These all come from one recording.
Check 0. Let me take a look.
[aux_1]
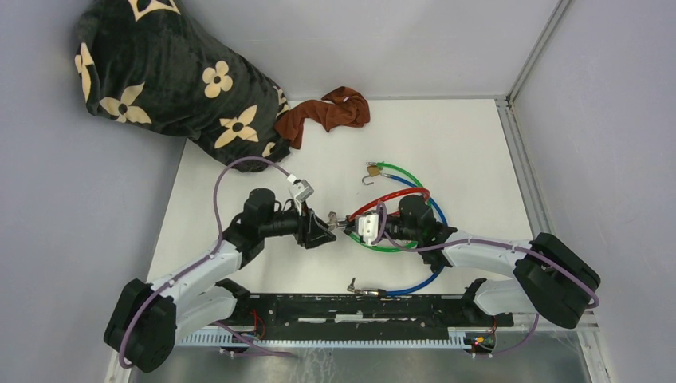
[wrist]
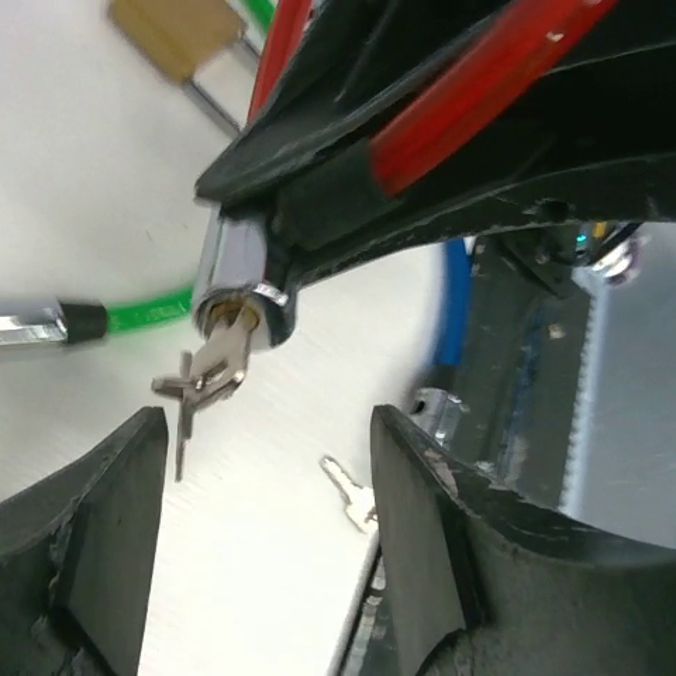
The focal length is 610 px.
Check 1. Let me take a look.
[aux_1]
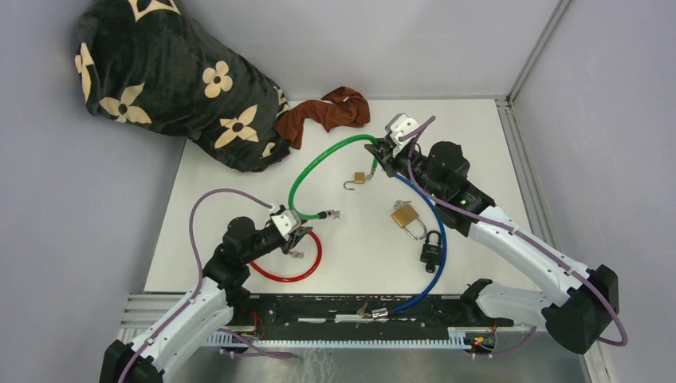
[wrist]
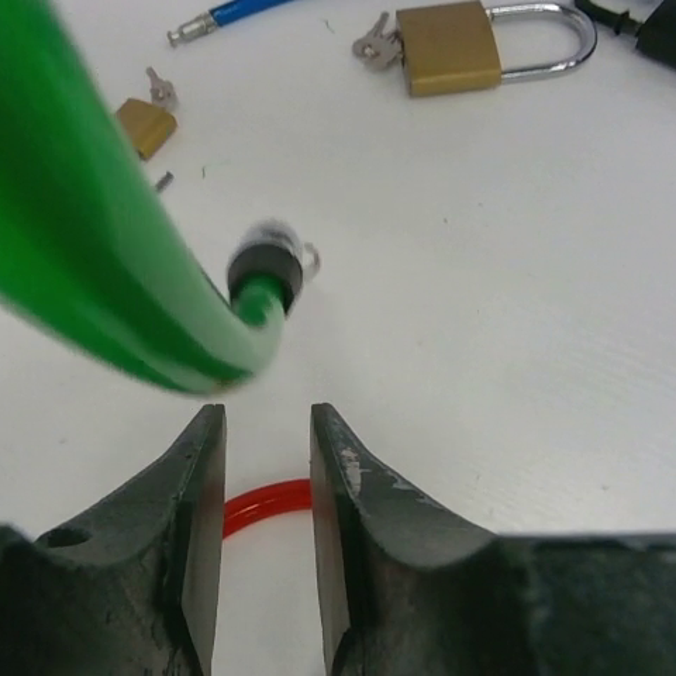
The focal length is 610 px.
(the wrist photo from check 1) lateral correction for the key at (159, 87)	left
